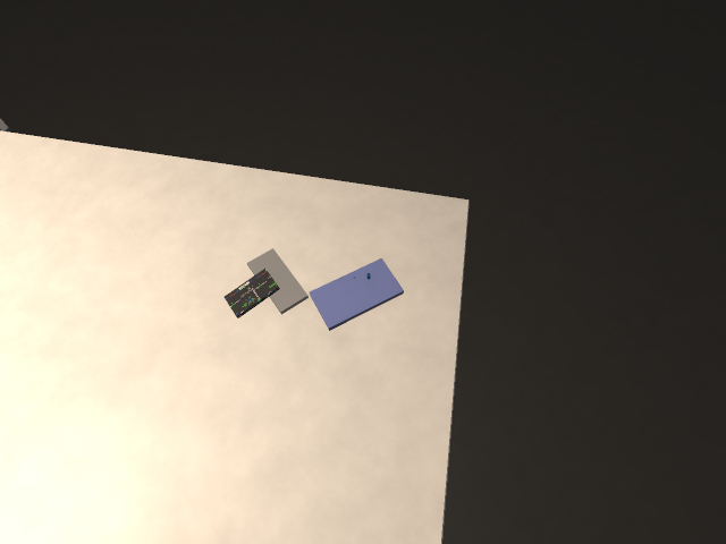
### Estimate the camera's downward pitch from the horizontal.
60°.

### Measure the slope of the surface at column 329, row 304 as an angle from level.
0°.

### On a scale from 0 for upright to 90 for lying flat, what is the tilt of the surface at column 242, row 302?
81°.

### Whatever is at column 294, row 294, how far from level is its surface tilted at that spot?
1°.

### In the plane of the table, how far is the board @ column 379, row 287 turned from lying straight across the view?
29°.

